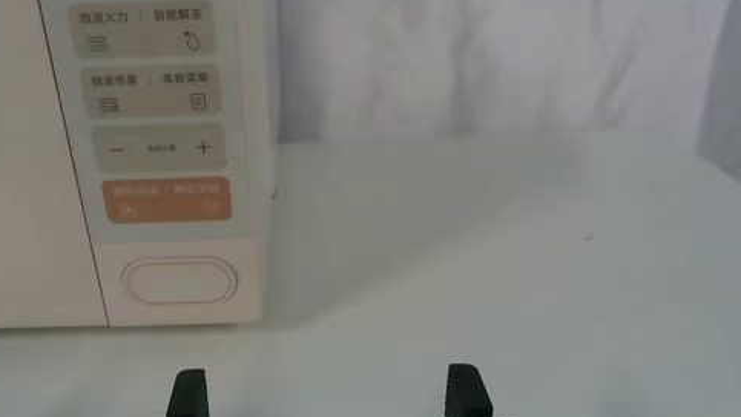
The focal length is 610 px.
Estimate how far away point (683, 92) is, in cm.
62.2
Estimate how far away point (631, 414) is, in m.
0.270
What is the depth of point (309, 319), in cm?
33.6
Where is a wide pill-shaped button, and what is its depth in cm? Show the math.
Location: (178, 281)
Opposite edges: (125, 280), (235, 280)
Size in the image = 235 - 125 = 110 px
Real size ≈ 5.5 cm
Distance from the camera = focal length × real size / size in the image = 610 × 5.5 / 110 = 30.5 cm
